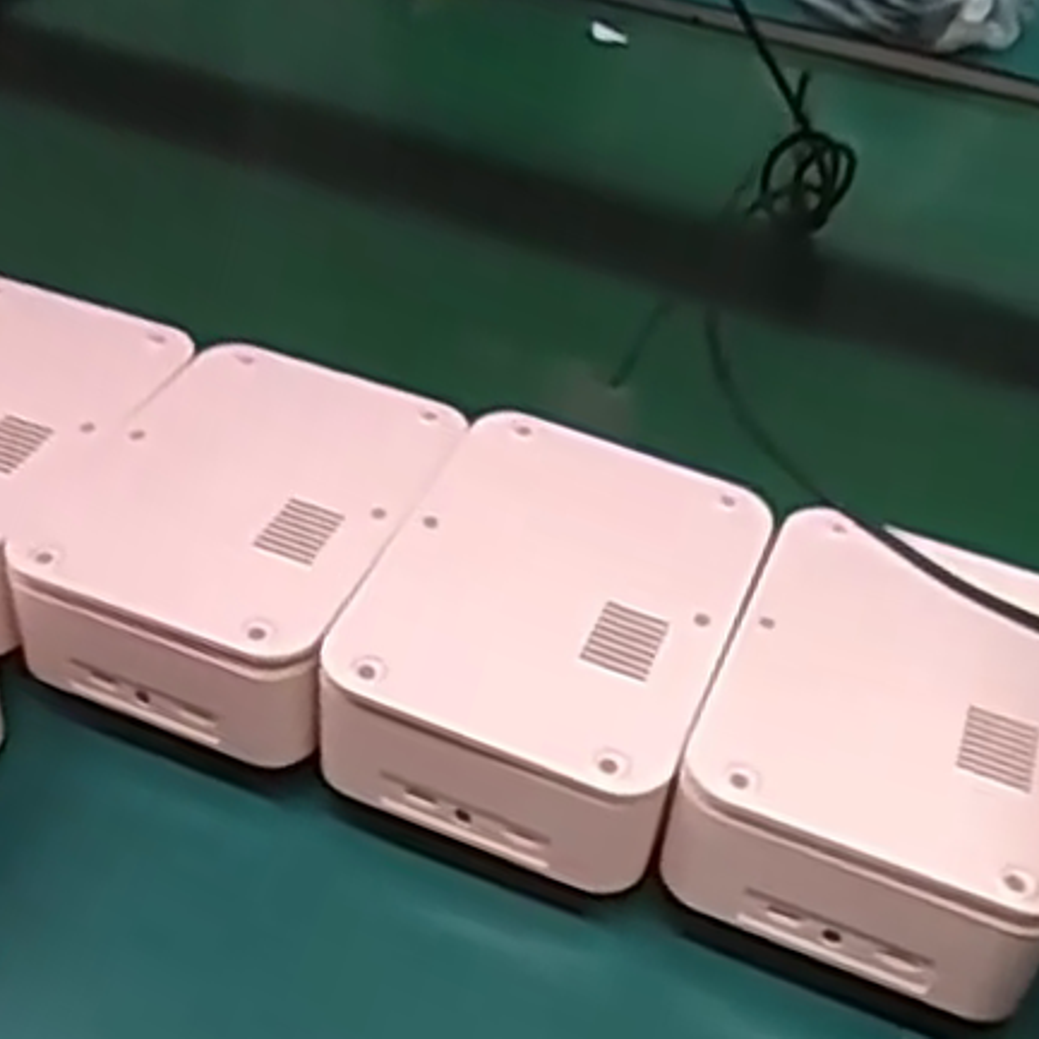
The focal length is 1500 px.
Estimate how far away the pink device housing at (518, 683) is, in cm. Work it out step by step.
Edges: (610, 441), (462, 844)
Real size ~ 12.6 cm
Apparent size = sqrt((610 - 462)**2 + (844 - 441)**2) = 429 px
Distance from the camera = focal length * real size / apparent size = 1500 * 12.6 / 429 = 44.1 cm
